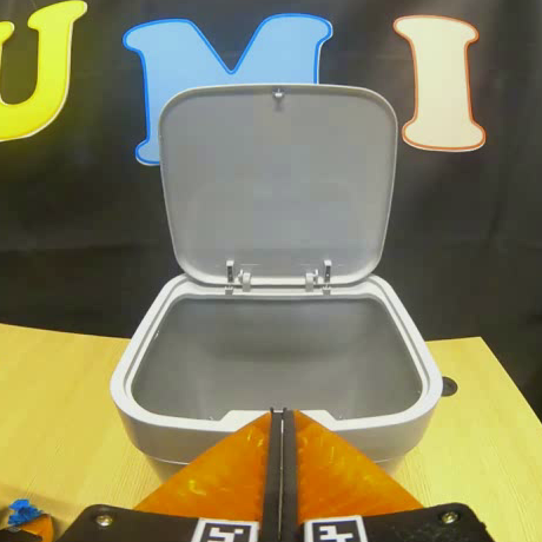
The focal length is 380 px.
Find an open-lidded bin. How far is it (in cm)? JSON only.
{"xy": [277, 329], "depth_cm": 35.7}
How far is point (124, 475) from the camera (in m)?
0.356
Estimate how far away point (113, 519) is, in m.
0.059
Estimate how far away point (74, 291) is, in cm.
63.6
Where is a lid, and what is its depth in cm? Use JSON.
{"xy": [277, 150], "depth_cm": 27.8}
